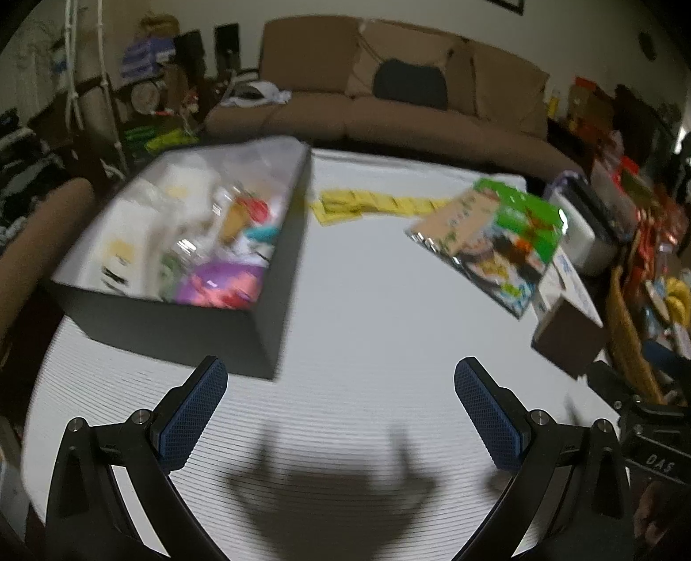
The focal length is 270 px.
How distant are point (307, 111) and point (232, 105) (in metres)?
0.36

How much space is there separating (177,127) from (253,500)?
4.975 feet

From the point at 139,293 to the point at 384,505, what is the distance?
33.8 centimetres

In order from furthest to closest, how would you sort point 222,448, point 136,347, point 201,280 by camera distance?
point 201,280
point 136,347
point 222,448

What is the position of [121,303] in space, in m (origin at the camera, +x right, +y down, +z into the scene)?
(-0.186, 0.019, 0.170)

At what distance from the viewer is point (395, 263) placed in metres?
0.38

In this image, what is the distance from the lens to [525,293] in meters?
0.33

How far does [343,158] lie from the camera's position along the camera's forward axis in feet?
1.87

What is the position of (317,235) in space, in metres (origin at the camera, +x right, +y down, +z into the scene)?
(-0.041, -0.067, 0.404)

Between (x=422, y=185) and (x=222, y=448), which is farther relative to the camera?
(x=422, y=185)

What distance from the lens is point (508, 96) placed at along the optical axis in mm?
1115

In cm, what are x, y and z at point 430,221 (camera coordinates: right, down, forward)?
(14.2, -9.7, 43.3)

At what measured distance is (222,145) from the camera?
38.7cm

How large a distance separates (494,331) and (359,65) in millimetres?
1469

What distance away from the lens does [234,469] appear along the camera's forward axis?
0.19 metres

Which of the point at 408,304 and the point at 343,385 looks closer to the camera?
the point at 343,385

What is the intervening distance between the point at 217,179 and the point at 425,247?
0.33 m

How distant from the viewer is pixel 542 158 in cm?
95.1

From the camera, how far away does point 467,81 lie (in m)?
1.15

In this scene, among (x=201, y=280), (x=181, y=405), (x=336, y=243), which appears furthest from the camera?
(x=336, y=243)

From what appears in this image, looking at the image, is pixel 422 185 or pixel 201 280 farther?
pixel 422 185

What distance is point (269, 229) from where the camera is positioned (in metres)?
0.37

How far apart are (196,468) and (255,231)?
30.6 cm
